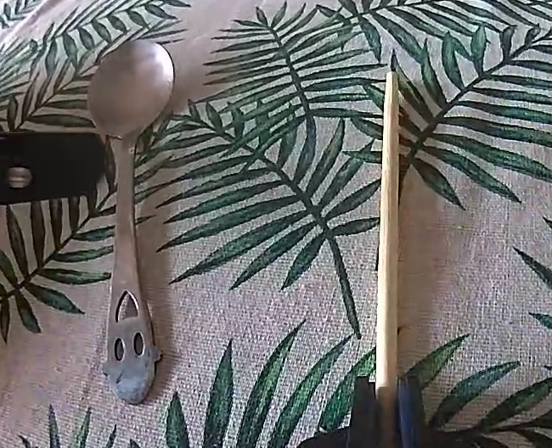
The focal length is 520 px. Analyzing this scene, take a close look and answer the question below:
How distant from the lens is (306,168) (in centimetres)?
17.8

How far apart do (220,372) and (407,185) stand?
82 mm

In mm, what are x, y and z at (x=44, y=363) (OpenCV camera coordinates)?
(-78, 43, 156)

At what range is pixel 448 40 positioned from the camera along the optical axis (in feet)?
0.68

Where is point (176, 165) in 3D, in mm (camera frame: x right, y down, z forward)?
(-38, -22, 195)

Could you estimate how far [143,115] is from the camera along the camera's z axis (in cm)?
21.5

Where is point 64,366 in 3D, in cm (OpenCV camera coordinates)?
(-6.9, 4.3, 15.4)

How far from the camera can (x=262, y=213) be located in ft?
0.56

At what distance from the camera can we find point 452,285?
0.452ft

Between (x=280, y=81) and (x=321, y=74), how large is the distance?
0.02m

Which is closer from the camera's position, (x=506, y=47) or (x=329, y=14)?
(x=506, y=47)

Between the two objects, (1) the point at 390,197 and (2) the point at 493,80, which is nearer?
(1) the point at 390,197

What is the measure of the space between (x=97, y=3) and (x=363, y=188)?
258mm

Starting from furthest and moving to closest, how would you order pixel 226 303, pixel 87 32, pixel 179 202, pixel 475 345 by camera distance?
pixel 87 32, pixel 179 202, pixel 226 303, pixel 475 345

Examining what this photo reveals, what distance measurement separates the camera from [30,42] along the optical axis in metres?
0.32

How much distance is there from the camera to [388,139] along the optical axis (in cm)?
16.9

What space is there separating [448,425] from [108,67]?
0.652 ft

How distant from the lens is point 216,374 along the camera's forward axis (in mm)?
140

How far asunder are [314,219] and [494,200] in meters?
0.06

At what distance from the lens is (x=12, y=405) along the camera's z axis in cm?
15.0

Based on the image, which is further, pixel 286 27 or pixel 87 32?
pixel 87 32

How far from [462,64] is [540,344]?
0.403ft

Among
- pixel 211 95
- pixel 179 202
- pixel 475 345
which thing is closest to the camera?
pixel 475 345
